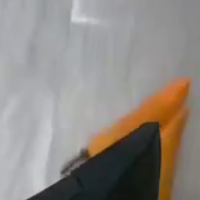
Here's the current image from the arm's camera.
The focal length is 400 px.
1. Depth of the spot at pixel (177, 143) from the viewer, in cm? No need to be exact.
~18 cm
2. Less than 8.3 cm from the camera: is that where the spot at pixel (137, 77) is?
nope
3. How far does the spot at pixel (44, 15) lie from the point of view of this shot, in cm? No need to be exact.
~21 cm
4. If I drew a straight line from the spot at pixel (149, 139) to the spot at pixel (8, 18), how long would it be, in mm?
~134 mm
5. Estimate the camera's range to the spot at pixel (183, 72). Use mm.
~194 mm
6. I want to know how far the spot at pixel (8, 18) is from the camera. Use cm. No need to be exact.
~21 cm
